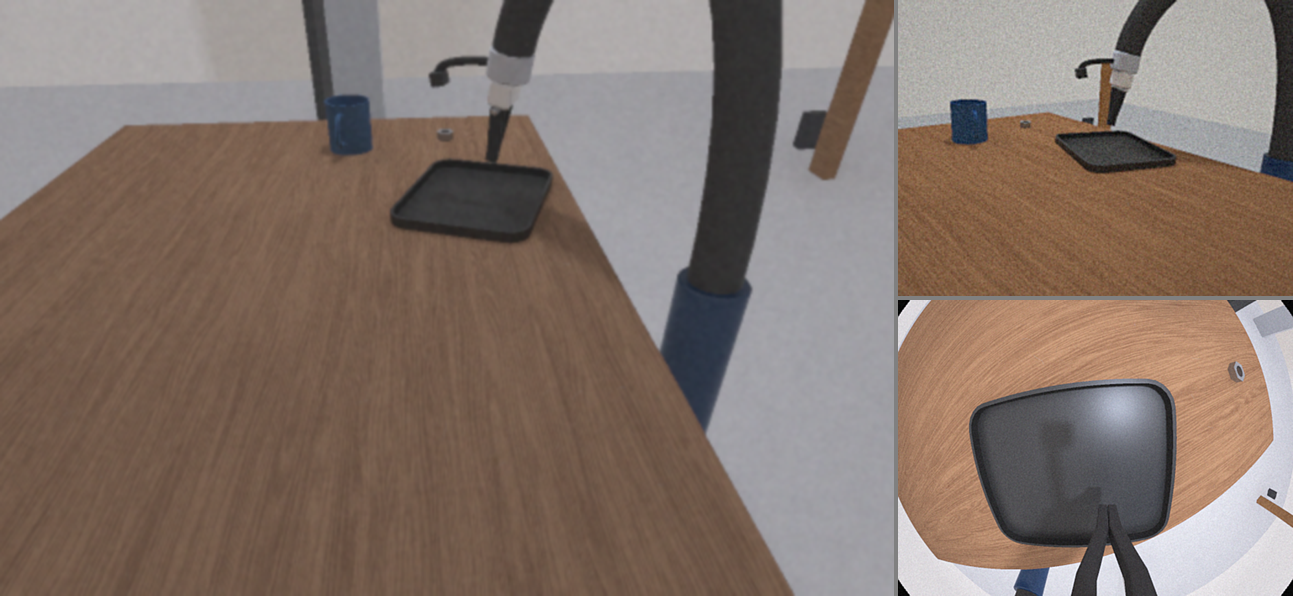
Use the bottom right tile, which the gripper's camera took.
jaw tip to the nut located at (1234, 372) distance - 29.0 cm.
